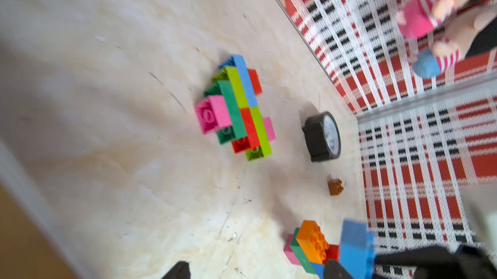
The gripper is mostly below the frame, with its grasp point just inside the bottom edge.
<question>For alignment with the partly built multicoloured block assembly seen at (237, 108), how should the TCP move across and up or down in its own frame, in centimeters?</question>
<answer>You'd move 2.2 cm to the left and 4.1 cm up.</answer>
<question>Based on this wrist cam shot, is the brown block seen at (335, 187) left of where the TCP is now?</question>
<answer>No.</answer>
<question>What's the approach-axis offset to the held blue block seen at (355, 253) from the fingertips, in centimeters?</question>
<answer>3.9 cm along the approach axis.</answer>
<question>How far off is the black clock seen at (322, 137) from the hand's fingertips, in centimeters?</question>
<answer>I'd put it at 34.4 cm.</answer>
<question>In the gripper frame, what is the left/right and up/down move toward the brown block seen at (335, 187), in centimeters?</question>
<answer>To line the gripper up with the brown block seen at (335, 187) in its own frame, it should move 19.1 cm to the right and 16.5 cm down.</answer>
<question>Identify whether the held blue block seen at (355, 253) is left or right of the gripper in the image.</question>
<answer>I'd say right.</answer>
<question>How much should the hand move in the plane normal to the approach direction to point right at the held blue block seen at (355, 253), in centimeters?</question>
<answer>The sideways and vertical offset from the gripper's axis to the held blue block seen at (355, 253) is 7.7 cm to the right and 3.6 cm down.</answer>
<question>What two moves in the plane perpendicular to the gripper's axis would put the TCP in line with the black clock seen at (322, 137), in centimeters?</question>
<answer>In the tool frame, pointing the fingers straight at the black clock seen at (322, 137) calls for a shift of 13.9 cm to the right and 4.5 cm down.</answer>
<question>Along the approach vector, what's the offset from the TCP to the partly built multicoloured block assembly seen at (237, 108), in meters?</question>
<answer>Roughly 0.167 m ahead of the tips.</answer>
